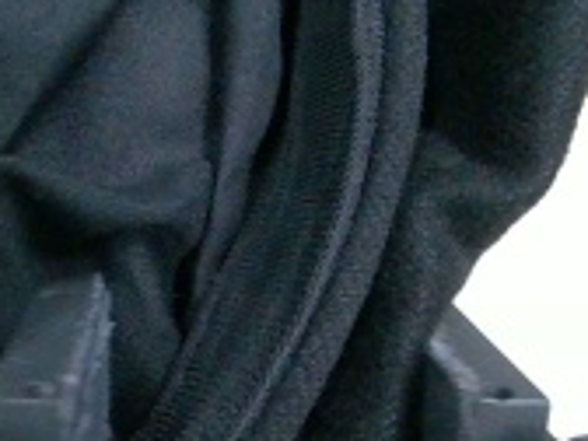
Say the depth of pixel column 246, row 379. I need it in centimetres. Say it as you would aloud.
Eight centimetres.
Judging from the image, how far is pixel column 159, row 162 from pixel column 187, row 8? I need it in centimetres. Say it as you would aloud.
Two centimetres.
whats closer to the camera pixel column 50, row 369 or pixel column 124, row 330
Pixel column 50, row 369.
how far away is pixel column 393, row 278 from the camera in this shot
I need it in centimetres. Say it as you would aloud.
Eight centimetres.
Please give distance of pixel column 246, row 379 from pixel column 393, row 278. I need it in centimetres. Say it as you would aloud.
Two centimetres.
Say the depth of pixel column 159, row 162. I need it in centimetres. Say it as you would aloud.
Nine centimetres.
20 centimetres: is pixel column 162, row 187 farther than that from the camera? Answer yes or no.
No.
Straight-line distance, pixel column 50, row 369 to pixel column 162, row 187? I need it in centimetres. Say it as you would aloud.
Three centimetres.
